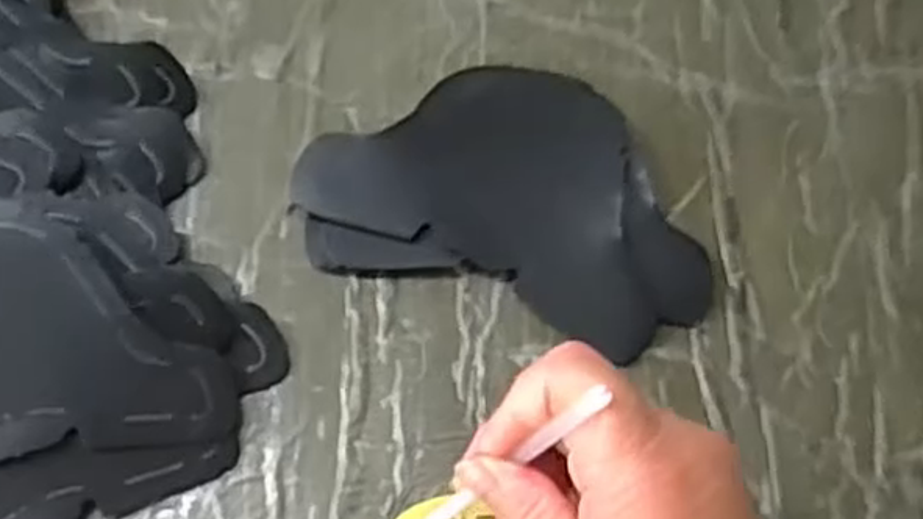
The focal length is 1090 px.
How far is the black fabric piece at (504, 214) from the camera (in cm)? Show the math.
Edge pixels: (296, 161), (713, 293)
Actual span ≈ 15.7 cm
Span in pixels = √((713 − 296)² + (293 − 161)²) = 437 px
Depth = focal length × actual span / span in pixels = 1090 × 15.7 / 437 = 39.2 cm
